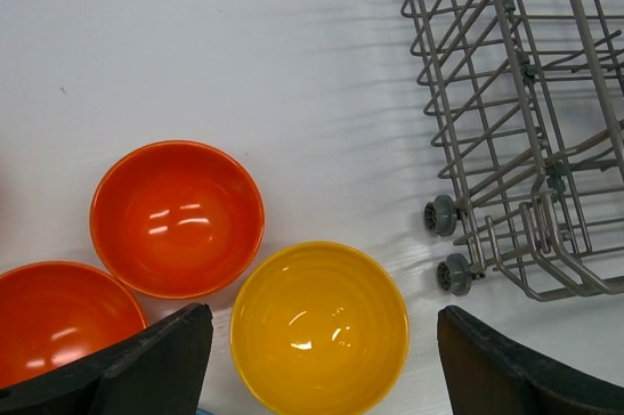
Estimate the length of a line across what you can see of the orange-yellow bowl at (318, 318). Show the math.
True span: about 12.3 cm
Edges: (231, 332), (407, 332)
Span in the image = 407 - 231 = 176 px
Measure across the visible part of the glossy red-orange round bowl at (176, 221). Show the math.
True span: about 10.9 cm
Edges: (90, 219), (264, 219)
Span in the image = 264 - 90 = 174 px
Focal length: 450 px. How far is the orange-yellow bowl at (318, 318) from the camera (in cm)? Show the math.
Distance from the camera = focal length * true span / span in the image = 450 * 12.3 / 176 = 31.4 cm
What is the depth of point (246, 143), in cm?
37.2
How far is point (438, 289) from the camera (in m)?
0.383
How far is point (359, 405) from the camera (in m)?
0.305
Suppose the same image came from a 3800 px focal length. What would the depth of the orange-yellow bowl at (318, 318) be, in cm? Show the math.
Distance from the camera = focal length * true span / span in the image = 3800 * 12.3 / 176 = 265.6 cm
